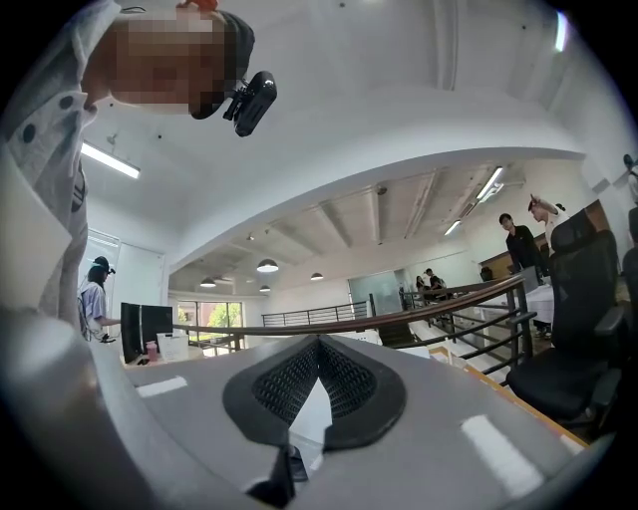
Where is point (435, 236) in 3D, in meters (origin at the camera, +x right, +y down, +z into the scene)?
(4.789, -0.911, 5.332)

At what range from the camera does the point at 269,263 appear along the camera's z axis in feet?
11.22

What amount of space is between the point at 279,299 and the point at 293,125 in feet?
21.16

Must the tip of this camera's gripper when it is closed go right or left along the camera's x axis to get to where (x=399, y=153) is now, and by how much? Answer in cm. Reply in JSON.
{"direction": "right", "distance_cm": 69.5}

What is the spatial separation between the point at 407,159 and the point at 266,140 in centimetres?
195.4

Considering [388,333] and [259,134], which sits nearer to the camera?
[259,134]

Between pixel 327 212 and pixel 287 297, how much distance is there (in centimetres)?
422.9

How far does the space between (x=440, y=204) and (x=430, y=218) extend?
2.747 ft

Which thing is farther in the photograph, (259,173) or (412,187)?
(412,187)

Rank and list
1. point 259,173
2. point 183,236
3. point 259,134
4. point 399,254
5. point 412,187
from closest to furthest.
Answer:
point 259,173 → point 259,134 → point 183,236 → point 412,187 → point 399,254

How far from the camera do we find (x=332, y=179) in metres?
1.24

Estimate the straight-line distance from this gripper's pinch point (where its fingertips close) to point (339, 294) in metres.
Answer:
6.30

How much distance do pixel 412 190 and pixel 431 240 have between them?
3.05 metres

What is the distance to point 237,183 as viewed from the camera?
1836mm

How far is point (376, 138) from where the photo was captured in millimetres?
1175

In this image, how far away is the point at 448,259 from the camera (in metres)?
4.99

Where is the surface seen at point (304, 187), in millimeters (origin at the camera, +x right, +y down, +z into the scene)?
(-142, -667, 1338)

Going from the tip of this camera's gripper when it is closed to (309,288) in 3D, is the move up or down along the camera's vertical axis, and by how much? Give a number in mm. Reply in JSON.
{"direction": "down", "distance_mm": 1259}

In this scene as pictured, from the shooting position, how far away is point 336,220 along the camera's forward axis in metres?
4.83

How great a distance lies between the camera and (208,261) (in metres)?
5.25

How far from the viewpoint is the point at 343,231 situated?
18.289 feet

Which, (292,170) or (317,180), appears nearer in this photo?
(317,180)

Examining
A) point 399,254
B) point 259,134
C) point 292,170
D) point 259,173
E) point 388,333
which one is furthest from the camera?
point 399,254

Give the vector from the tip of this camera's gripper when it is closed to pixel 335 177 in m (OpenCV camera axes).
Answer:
(0.147, -0.766, 1.126)

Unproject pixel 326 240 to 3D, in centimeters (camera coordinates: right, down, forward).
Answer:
(27.3, -71.1, 594.2)

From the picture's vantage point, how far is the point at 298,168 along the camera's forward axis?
1.43 meters

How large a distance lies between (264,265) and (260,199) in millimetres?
2092
